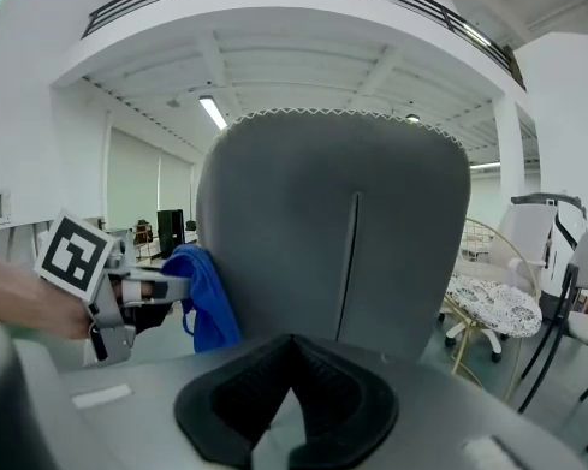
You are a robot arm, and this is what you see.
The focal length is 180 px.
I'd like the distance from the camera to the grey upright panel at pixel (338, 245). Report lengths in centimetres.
Approximately 18.6 cm.

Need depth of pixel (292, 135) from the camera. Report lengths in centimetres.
Approximately 15.3 cm.

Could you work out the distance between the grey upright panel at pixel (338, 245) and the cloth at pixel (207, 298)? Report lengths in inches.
Approximately 6.3 in.

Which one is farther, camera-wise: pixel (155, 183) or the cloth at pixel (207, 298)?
Pixel (155, 183).

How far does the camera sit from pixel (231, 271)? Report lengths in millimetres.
Approximately 196 mm.

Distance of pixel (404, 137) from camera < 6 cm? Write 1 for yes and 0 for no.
0

